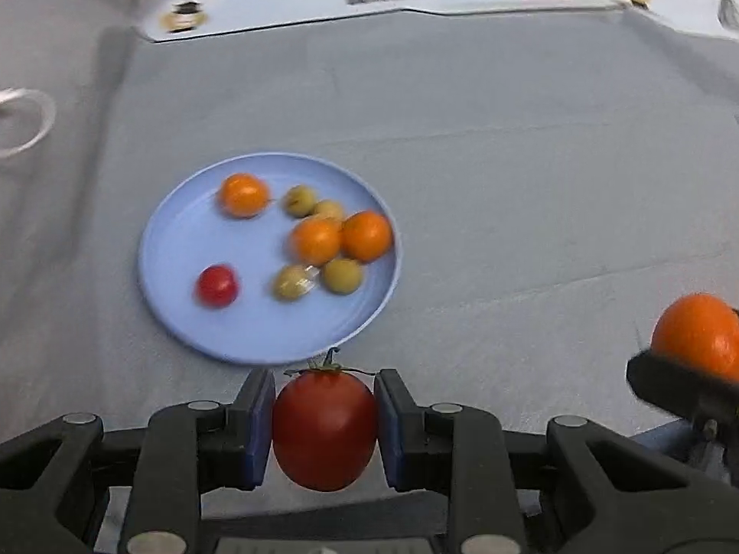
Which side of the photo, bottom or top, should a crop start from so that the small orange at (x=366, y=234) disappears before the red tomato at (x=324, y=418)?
top
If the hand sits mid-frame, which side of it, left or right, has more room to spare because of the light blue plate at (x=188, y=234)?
right
